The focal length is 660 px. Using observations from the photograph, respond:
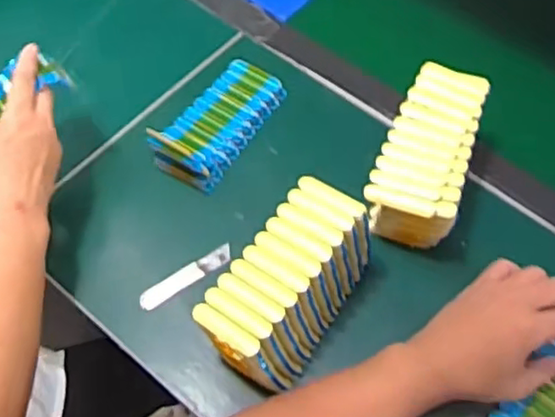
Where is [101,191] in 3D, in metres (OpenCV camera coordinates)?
(-0.176, -0.017, 0.663)

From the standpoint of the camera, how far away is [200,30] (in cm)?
77.8

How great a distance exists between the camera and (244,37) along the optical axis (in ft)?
2.505

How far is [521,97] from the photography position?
805 millimetres

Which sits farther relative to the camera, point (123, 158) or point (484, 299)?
point (123, 158)

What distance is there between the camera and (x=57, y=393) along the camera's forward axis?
76.8 cm

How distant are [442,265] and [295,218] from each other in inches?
6.76

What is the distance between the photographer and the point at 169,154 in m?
0.653

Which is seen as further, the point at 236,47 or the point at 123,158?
the point at 236,47

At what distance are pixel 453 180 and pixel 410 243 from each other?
83 millimetres

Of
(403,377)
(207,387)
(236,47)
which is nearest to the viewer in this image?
(403,377)

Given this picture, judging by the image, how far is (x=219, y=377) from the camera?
1.876ft

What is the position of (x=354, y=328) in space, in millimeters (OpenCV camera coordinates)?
(70, 109, 595)

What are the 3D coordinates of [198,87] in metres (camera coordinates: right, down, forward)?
(-0.086, -0.132, 0.721)

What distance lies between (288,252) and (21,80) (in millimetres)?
279

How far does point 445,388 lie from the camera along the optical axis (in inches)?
20.20

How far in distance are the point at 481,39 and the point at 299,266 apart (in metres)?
0.477

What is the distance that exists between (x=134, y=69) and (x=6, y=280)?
0.327 metres

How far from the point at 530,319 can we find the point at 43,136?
1.415ft

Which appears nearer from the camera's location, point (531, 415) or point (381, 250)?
point (531, 415)

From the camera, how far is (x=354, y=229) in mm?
532

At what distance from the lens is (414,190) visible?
22.50 inches

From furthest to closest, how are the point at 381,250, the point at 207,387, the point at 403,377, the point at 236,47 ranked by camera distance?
1. the point at 236,47
2. the point at 381,250
3. the point at 207,387
4. the point at 403,377
